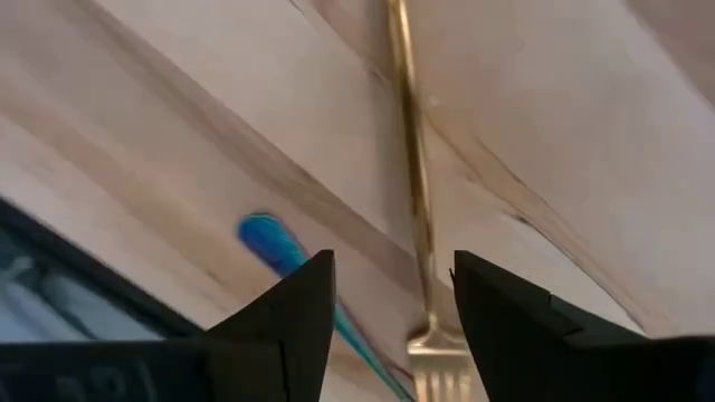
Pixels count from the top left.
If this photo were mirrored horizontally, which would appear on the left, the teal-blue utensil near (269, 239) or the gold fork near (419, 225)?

the gold fork

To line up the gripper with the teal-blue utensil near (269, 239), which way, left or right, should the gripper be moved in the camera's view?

left

